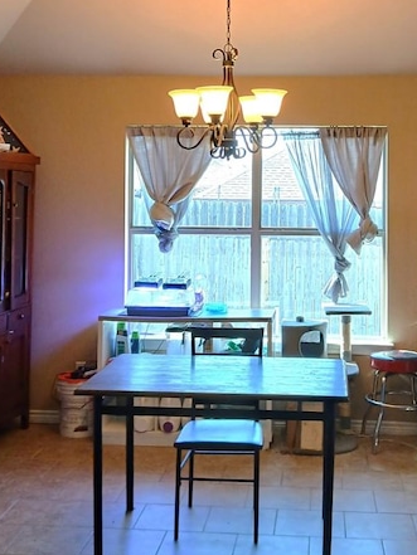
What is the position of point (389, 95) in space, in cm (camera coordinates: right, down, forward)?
(127, -128, 507)

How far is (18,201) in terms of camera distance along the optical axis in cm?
508

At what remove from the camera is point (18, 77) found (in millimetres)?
5390

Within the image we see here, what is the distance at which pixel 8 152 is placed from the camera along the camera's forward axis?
489 cm

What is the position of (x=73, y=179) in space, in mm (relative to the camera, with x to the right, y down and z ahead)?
(-967, -715, 5440)

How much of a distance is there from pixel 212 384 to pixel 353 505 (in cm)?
117

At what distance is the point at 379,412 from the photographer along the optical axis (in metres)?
5.13

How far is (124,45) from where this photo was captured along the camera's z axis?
5022mm

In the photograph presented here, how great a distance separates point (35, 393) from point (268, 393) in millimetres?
2747

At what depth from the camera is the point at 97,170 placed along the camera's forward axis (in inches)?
213

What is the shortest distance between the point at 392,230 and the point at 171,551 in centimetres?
267

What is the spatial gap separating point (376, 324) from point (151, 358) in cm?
202

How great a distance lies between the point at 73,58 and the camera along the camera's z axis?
518cm

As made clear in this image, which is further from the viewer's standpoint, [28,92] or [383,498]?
[28,92]

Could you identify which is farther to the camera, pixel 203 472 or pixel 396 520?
pixel 203 472

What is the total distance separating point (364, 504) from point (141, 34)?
321 centimetres

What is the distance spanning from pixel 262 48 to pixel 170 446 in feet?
8.93

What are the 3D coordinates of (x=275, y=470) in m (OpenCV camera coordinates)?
(0.40, 1.14, 4.54)

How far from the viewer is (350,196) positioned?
516 cm

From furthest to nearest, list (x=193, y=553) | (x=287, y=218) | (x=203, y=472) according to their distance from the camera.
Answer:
(x=287, y=218), (x=203, y=472), (x=193, y=553)

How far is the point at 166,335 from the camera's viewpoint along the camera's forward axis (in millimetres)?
5336

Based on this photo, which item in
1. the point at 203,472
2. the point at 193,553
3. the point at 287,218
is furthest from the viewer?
the point at 287,218

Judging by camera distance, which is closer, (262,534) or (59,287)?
(262,534)
